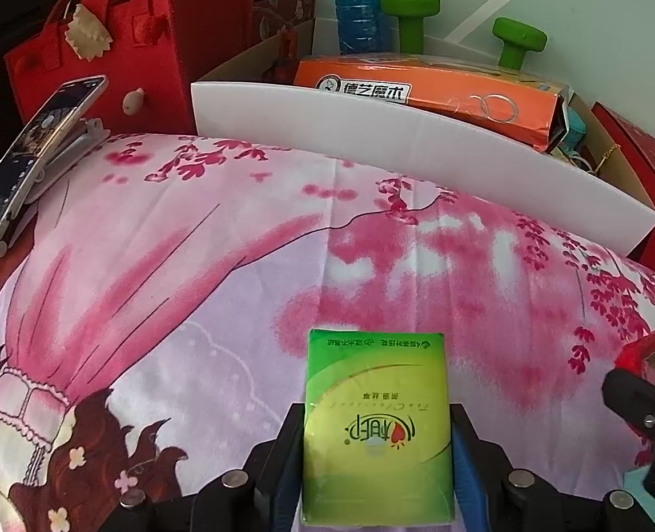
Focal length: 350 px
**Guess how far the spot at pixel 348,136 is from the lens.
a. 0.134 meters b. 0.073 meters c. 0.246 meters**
c

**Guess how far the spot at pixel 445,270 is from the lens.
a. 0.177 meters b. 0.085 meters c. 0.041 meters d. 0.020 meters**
a

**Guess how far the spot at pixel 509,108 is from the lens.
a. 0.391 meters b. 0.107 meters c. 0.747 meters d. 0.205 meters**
d

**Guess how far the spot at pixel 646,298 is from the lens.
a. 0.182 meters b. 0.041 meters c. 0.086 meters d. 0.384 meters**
a

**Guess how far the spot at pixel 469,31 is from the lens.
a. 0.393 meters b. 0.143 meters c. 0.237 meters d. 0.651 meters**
a

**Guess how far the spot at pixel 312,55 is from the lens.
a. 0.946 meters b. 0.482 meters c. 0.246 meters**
b

